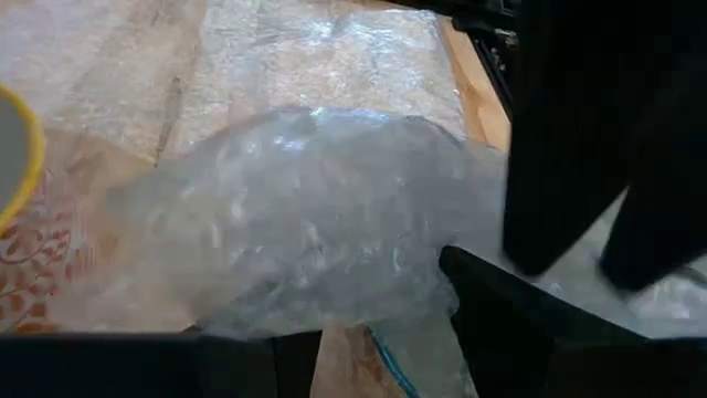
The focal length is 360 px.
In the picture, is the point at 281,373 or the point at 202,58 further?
the point at 202,58

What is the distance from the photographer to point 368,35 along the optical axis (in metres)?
0.298

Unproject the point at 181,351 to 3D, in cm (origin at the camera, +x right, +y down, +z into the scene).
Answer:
(-1.7, 1.4, 3.4)

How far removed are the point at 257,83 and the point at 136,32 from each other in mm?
91

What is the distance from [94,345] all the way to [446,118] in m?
0.254

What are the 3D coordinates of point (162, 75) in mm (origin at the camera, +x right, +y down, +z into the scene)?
(-121, -79, 222)

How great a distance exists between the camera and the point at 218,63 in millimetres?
240

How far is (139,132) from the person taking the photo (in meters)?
0.195

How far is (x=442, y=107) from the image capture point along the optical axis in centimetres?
26.5

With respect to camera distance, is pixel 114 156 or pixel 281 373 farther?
pixel 114 156

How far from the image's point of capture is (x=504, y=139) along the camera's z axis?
10.16 inches

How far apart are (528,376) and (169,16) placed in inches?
11.97

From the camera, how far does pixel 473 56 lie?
0.317 metres

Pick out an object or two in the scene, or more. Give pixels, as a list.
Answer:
- bubble wrap (322, 222)

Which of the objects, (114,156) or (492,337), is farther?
(114,156)

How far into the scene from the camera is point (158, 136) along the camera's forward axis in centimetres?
19.5

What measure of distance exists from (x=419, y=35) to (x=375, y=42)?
4.9 cm

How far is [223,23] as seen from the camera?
266mm
